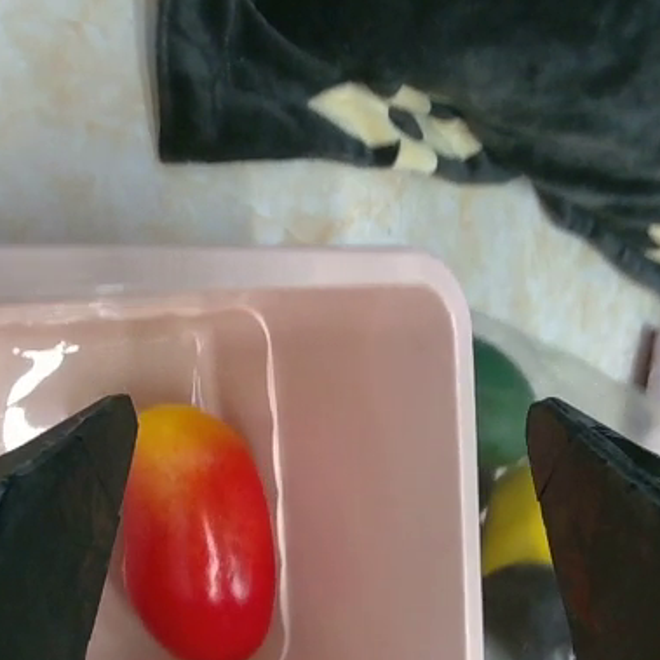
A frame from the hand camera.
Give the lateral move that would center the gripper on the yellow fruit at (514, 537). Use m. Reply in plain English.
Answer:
0.095m right, approximately.
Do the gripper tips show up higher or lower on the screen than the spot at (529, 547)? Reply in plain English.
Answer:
In the picture, the gripper tips appear higher than the spot at (529, 547).
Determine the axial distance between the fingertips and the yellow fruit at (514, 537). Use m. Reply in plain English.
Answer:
About 0.063m.
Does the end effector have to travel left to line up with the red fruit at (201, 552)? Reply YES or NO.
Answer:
YES
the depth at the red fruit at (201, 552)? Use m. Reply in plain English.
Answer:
Roughly 0.273m.
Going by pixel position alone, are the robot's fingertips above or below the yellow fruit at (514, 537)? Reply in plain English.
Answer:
In the photo, the robot's fingertips are above the yellow fruit at (514, 537).
